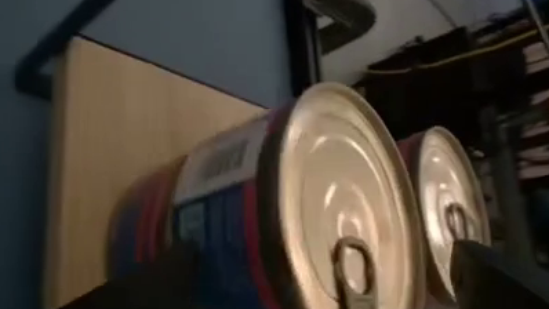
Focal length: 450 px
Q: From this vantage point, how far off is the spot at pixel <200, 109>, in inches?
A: Maybe 8.6 in.
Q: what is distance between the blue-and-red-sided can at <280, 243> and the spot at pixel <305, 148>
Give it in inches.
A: Close to 1.2 in.
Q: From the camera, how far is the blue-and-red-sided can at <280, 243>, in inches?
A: Its depth is about 4.4 in.
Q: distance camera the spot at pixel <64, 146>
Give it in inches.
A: Around 6.4 in.
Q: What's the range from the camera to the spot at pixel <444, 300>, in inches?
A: Around 7.4 in.
